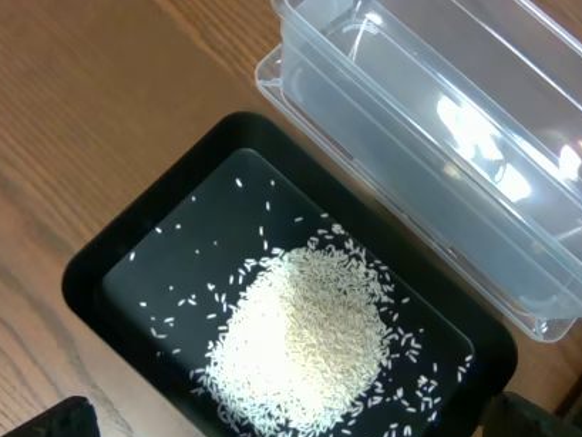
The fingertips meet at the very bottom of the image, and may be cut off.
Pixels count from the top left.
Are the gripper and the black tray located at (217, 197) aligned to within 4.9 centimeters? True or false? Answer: false
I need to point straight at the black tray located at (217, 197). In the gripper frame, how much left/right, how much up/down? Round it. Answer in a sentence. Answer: In the end effector's frame, pointing the fingers straight at the black tray located at (217, 197) calls for a shift of 2 inches to the left and 2 inches down.
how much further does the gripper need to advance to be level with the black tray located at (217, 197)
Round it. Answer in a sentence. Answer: The black tray located at (217, 197) lies ahead of the gripper tips, along the gripper axis, by 11 inches.
